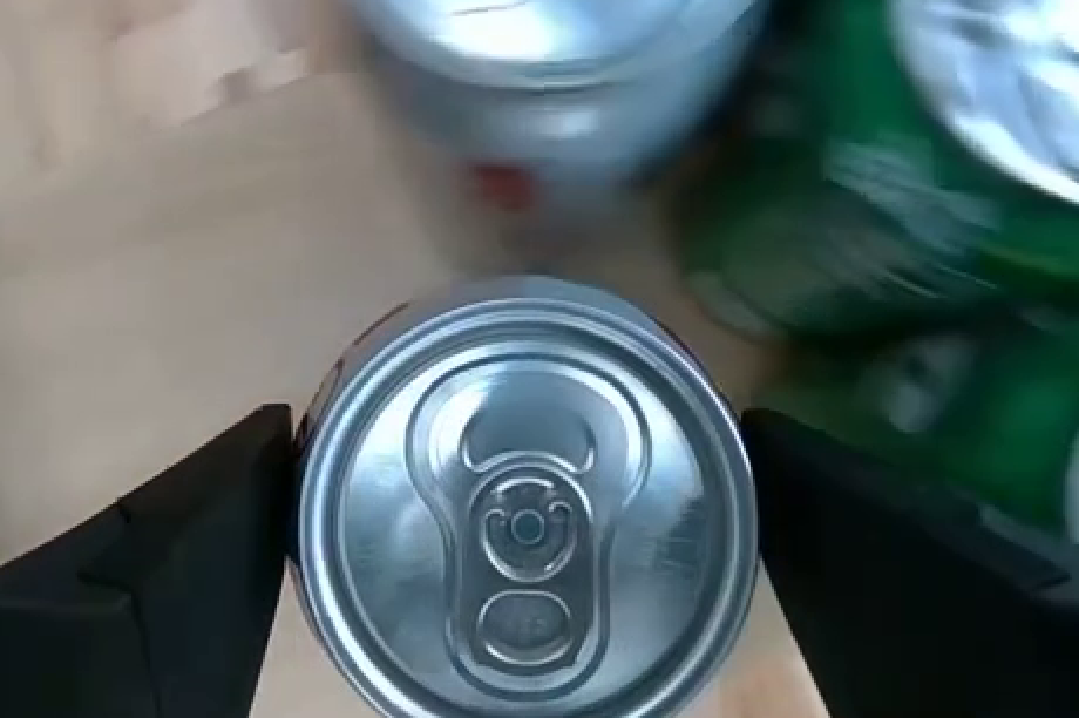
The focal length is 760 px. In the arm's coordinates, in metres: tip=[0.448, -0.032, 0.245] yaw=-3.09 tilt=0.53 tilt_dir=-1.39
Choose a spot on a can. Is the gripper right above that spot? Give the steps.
Can: at (519, 500)
Where the gripper would land: (538, 436)
Error right in the image ≈ -0.002 m
Error up in the image ≈ -0.008 m
Image right, in the arm's axes = (cos(yaw), sin(yaw)) = (cos(-3.09), sin(-3.09)) = (-0.999, -0.052)
Image up, in the arm's axes = (-sin(yaw), cos(yaw)) = (0.052, -0.999)
Move = error right * image right + error up * image up = -0.002 * (-0.999, -0.052) + (-0.008) * (0.052, -0.999) = (0.002, 0.008) m
Goal = tip + move = (0.448, -0.032) + (0.002, 0.008) = (0.450, -0.024) m
Length of the move = sqrt(0.002^2 + 0.008^2) = 0.008 m
Lined up (within 0.02 m)? 0.008 < 0.02, so yes
